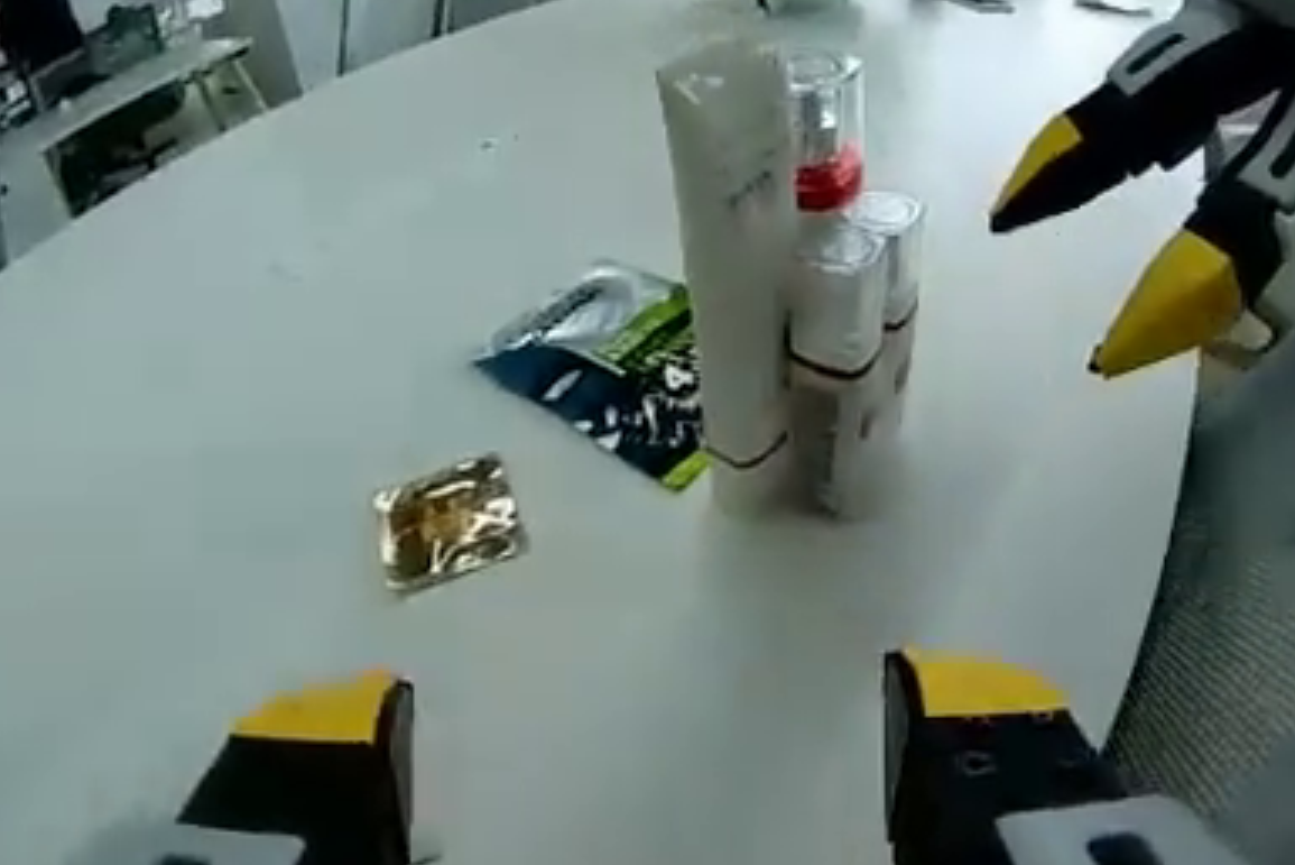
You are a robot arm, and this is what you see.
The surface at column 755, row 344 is 3.5 inches above the table.
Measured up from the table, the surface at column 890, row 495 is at 0.0 inches.
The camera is 9.4 inches above the table.
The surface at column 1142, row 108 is 6.7 inches above the table.
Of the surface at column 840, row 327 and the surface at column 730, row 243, the surface at column 840, row 327 is lower.
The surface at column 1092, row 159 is 6.0 inches above the table.
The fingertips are 4.9 inches off the table.
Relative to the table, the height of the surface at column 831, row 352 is 3.5 inches.
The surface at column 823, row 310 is 4.1 inches above the table.
